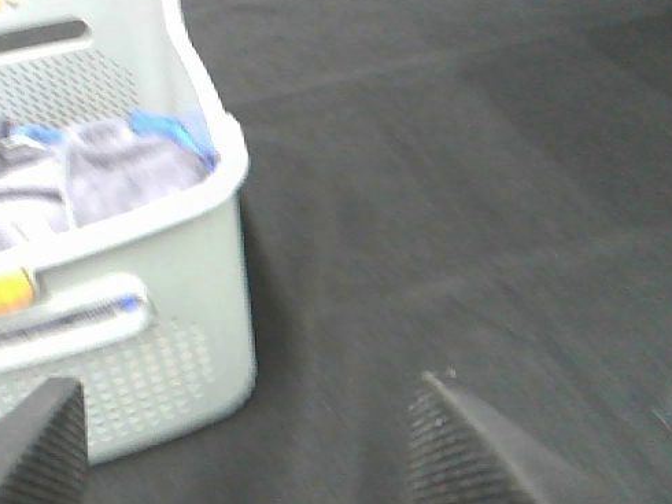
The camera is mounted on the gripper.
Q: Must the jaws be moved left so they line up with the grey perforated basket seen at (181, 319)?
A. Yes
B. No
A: A
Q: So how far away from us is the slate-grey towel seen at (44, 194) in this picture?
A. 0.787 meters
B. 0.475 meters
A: B
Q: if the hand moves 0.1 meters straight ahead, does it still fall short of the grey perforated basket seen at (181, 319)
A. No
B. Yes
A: B
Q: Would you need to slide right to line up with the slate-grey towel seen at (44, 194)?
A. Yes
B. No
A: B
